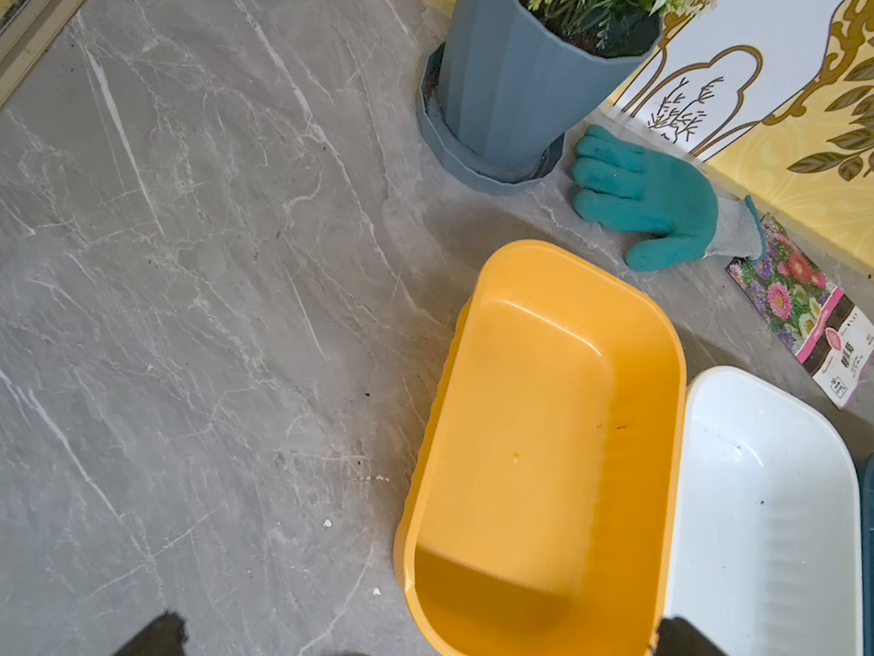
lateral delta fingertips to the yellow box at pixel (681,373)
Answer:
Right by 18.4 centimeters
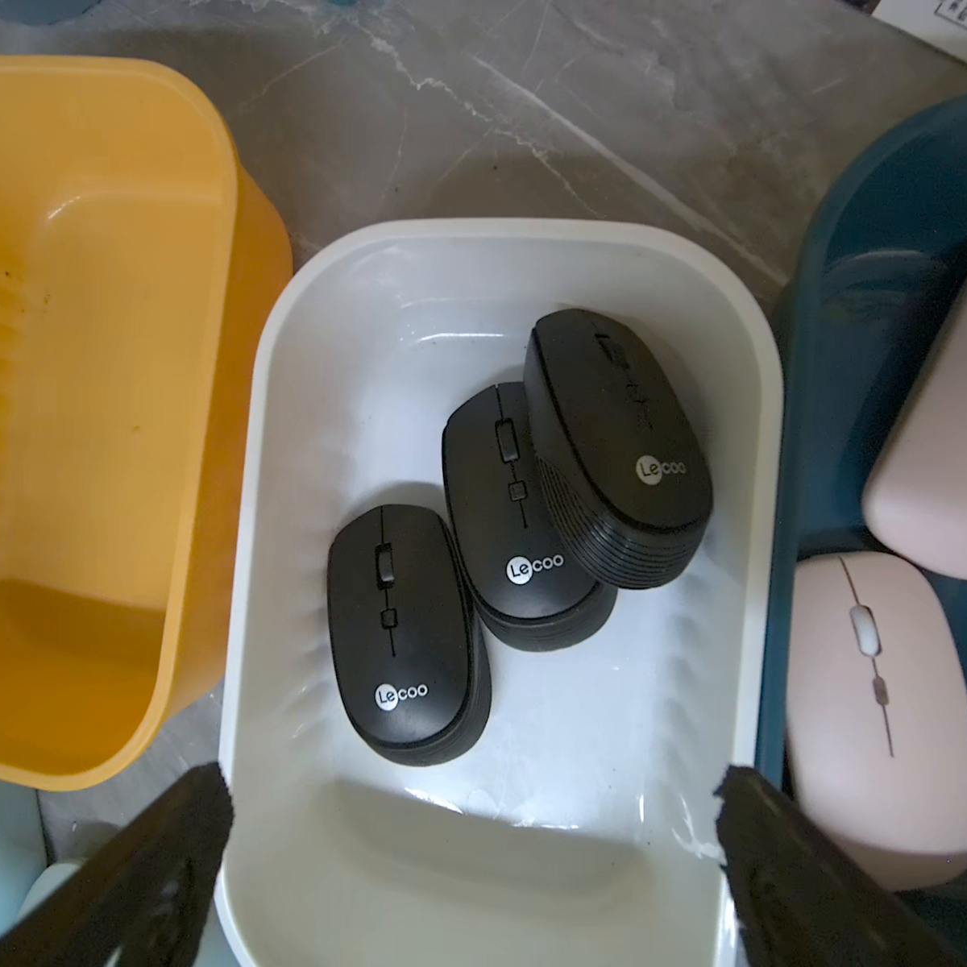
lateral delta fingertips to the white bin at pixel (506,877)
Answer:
Right by 2.2 centimeters
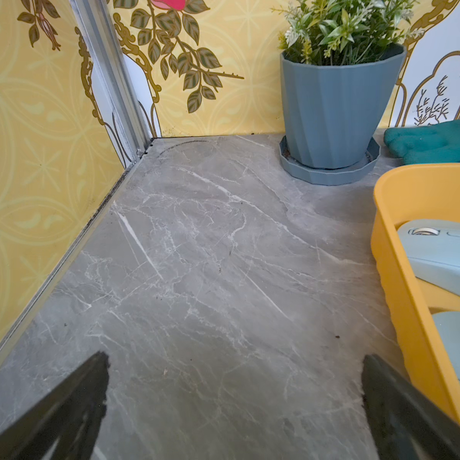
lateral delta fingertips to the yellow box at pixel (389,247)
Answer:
Right by 11.3 centimeters
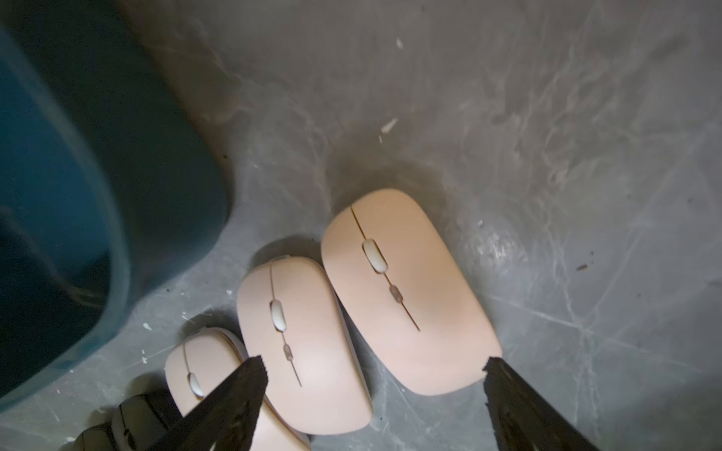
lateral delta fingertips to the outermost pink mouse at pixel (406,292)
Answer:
Right by 1.8 centimeters
